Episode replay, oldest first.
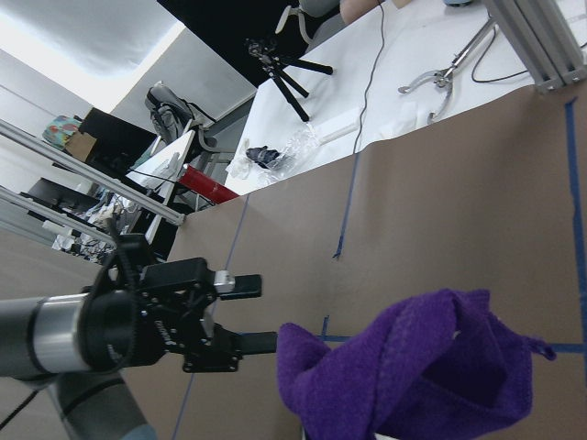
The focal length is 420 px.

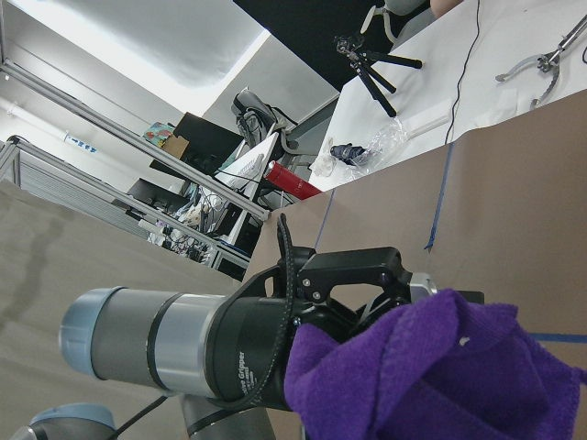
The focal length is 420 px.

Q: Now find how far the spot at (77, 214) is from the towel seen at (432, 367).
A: Best guess: 174.5 centimetres.
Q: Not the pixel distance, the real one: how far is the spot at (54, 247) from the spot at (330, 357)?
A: Straight line: 162.2 centimetres.
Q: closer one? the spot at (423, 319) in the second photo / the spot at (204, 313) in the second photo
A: The closer one is the spot at (423, 319) in the second photo.
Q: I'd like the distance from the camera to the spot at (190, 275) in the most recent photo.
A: The camera is 182.9 centimetres from the spot at (190, 275) in the most recent photo.
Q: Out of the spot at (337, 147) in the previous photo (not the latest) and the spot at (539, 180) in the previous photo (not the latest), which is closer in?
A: It's the spot at (539, 180) in the previous photo (not the latest).
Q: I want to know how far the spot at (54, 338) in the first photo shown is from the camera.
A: Maybe 38.5 centimetres.
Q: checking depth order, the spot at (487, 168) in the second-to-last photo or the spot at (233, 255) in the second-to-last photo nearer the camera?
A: The spot at (487, 168) in the second-to-last photo, by the look of it.
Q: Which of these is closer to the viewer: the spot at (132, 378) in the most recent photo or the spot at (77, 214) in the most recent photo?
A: The spot at (132, 378) in the most recent photo, it seems.
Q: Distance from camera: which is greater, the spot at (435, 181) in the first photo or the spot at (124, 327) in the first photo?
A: Looks like the spot at (435, 181) in the first photo.
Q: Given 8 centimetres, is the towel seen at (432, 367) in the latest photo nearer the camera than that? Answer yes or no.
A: No
